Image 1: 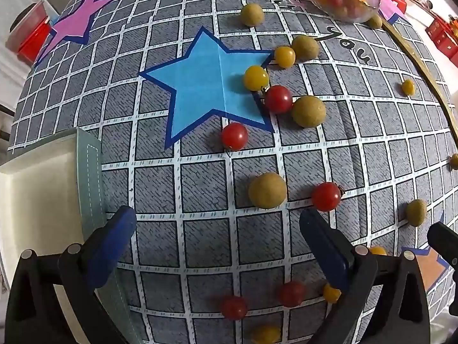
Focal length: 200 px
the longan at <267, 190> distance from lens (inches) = 5
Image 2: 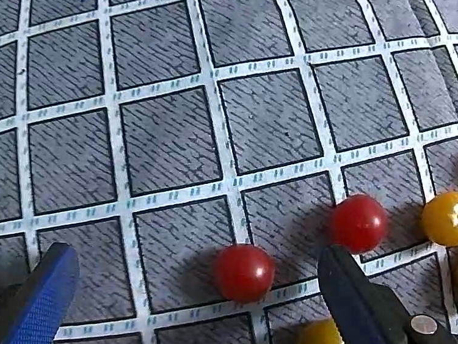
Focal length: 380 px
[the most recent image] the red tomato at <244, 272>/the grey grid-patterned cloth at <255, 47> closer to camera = red tomato
